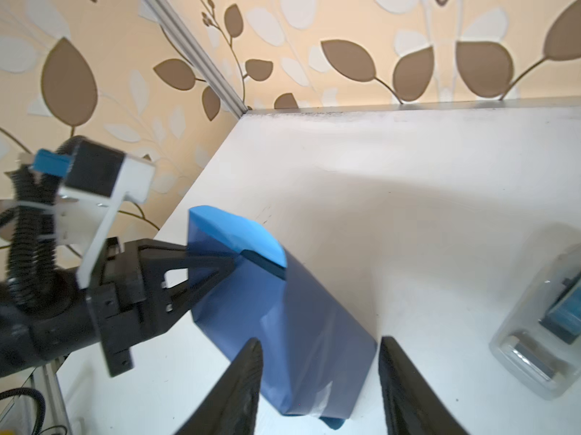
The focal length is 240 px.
Do you think pixel (348,59) or pixel (404,240) is closer to the camera?
(A) pixel (348,59)
(B) pixel (404,240)

(B)

How far from the camera would you say pixel (495,17) is?
(A) 19 centimeters
(B) 28 centimeters

(B)

Camera distance of pixel (235,320)?
(A) 22 centimeters
(B) 47 centimeters

(A)

Checking: how far is pixel (404,240) from pixel (235,320)?
(A) 22 centimeters
(B) 41 centimeters

(A)

Which sits in front relative to the camera, pixel (318,364) or pixel (337,19)?
(A) pixel (337,19)
(B) pixel (318,364)

(B)

